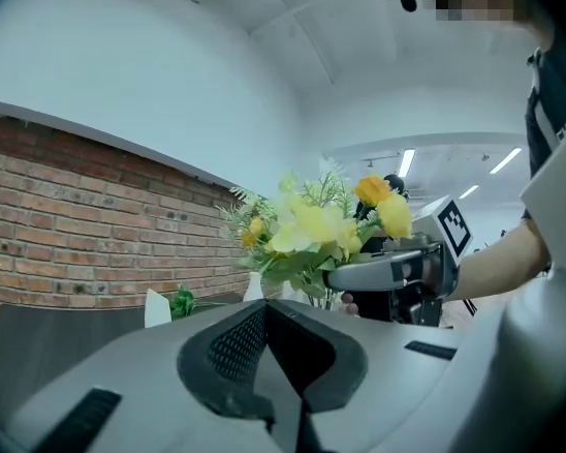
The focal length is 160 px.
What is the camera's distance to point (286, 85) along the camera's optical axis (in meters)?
1.482

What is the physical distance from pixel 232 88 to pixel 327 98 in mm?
1441

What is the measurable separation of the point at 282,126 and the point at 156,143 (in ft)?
3.854

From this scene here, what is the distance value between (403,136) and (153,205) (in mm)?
2034

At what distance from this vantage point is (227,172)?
797 mm

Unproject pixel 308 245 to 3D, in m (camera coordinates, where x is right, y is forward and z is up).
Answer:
(0.022, 0.134, -0.017)

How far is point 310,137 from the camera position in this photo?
5.587 feet

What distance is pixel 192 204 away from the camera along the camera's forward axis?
0.751 metres

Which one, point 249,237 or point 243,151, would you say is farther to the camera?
point 243,151

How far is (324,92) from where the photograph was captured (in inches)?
66.26

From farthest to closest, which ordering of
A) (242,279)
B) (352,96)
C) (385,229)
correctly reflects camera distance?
(352,96)
(242,279)
(385,229)

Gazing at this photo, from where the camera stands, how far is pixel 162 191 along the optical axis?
610 millimetres

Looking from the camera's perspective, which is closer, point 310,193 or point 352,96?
point 310,193

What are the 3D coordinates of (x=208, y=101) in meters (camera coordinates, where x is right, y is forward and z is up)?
(-0.396, 0.658, 0.687)

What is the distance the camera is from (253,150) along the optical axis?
98.6 centimetres

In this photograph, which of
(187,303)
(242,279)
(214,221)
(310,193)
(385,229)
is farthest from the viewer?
(242,279)

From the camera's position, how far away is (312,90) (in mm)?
1721

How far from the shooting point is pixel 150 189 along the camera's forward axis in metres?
0.557

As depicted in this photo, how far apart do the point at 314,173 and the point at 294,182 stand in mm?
1538

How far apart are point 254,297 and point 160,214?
593mm

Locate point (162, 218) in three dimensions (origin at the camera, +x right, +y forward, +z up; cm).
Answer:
(-56.6, 61.3, 3.7)

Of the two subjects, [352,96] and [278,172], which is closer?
[278,172]

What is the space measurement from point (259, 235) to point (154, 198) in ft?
2.325
